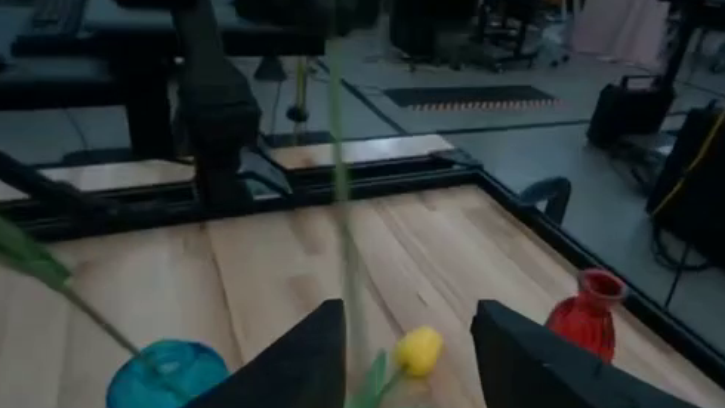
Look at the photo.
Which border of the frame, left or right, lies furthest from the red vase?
left
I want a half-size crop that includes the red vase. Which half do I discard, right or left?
left
